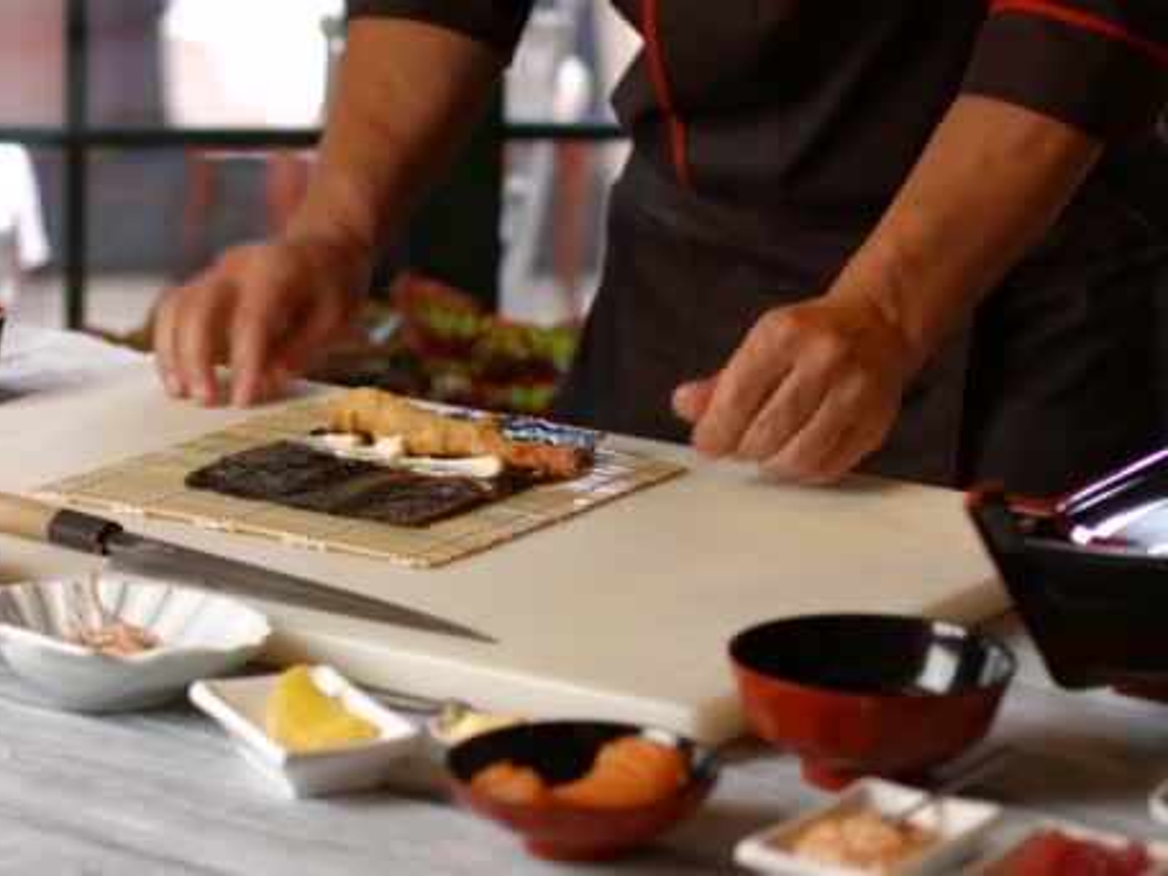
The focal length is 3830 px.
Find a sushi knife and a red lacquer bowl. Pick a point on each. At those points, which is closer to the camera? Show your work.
Sushi knife: at (154, 551), depth ≈ 182.1 cm
Red lacquer bowl: at (869, 692), depth ≈ 158.3 cm
Compare the depths: 158.3 < 182.1
Closer to the camera: red lacquer bowl
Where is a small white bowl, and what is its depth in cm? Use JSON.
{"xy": [131, 674], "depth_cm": 165.1}
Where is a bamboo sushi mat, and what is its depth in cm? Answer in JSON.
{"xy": [329, 531], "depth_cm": 191.1}
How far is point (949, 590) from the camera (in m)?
1.86
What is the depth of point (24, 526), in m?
1.88
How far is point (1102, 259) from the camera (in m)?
2.33
